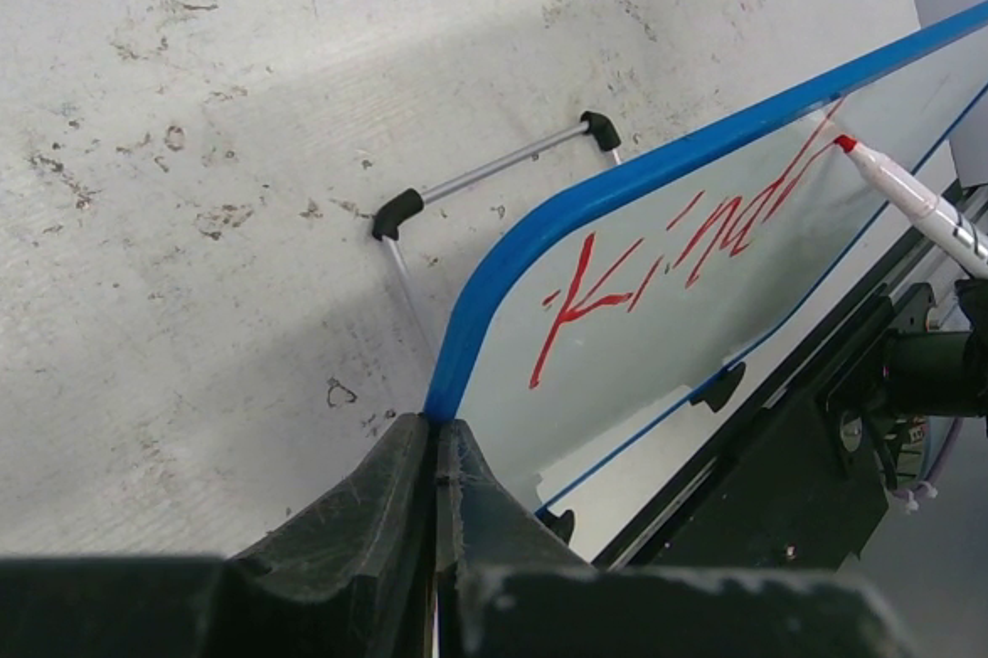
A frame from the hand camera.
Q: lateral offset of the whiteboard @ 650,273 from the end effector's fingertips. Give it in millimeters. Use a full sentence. The left/right displacement of the whiteboard @ 650,273 relative to the tool tip is 48 mm to the right.
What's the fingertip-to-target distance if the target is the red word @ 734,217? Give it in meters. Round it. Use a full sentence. Right now, the red word @ 734,217 is 0.09 m from the gripper tips.
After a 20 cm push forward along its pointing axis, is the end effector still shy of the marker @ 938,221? No.
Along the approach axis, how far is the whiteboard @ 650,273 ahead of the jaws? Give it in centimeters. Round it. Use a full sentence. The approach depth from the fingertips to the whiteboard @ 650,273 is about 4 cm.
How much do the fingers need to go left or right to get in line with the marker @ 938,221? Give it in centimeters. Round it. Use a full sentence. The left/right gap between the gripper fingers and the marker @ 938,221 measures 14 cm to the right.
